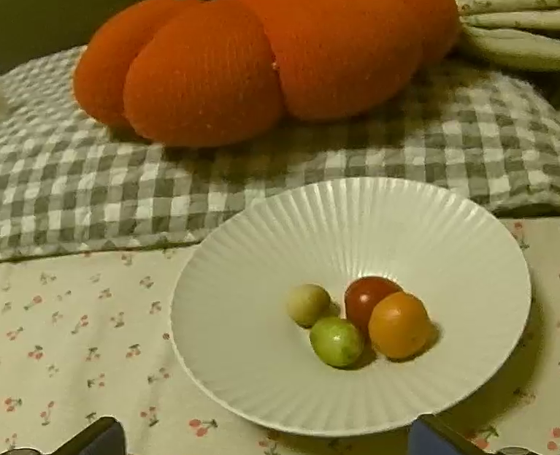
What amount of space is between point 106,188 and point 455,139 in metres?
0.30

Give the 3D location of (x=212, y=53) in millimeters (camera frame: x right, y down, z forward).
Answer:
(-50, -133, 400)

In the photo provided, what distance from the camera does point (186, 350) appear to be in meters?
0.30

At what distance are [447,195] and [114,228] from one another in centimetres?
27.1

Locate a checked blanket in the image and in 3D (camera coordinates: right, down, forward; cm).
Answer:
(49,185), at (-21.7, -4.4, 48.2)

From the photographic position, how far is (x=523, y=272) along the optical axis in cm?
29.5

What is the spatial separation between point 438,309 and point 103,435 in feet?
0.83

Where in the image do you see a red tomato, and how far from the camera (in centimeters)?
[370,299], 31.4 centimeters

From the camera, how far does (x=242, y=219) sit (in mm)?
394

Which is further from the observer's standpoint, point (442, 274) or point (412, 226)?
point (412, 226)

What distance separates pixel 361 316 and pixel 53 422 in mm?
210

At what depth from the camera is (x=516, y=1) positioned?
49.5 centimetres

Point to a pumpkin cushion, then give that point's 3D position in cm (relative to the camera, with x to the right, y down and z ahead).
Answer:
(268, 45), at (-0.8, -13.9, 40.1)

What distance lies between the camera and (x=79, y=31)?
36.25 inches

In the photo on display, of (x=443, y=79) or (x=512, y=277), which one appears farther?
(x=443, y=79)

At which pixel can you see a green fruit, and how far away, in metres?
[336, 341], 0.297 metres

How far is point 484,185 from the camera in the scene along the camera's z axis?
38.2cm

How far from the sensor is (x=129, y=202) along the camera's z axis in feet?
1.49

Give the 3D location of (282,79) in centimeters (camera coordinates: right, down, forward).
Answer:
(0.2, -11.2, 40.1)

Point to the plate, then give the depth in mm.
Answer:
(480, 255), 327 mm

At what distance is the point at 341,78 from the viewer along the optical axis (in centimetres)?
39.8

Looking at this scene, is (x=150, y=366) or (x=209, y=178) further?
(x=209, y=178)
